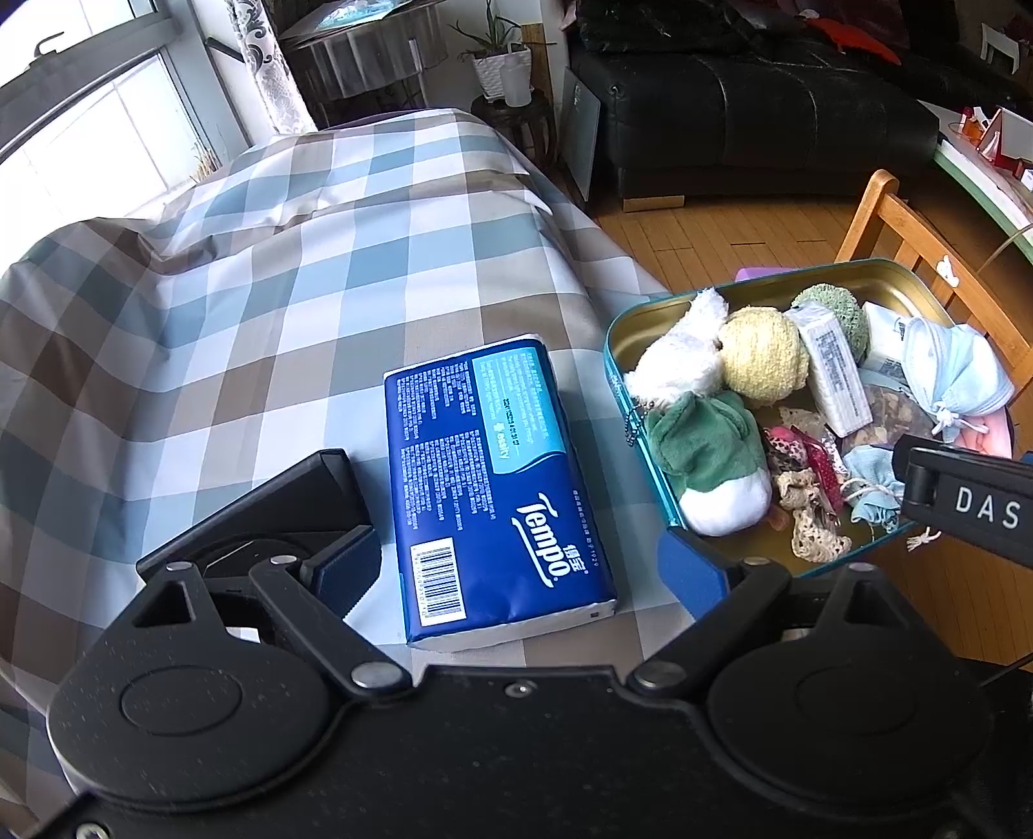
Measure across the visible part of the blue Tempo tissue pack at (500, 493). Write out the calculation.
Physical size ≈ 9.2 cm
Edges: (394, 522), (580, 472)
Apparent size = √((580 − 394)² + (522 − 472)²) = 193 px
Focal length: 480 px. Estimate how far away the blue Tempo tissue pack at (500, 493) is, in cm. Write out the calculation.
Distance = focal length × physical size / apparent size = 480 × 9.2 / 193 = 22.9 cm
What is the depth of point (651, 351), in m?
0.259
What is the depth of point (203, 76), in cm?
83.4
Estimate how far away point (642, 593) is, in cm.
24.4
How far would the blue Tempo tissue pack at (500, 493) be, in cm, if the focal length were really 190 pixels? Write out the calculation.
Distance = focal length × physical size / apparent size = 190 × 9.2 / 193 = 9.1 cm
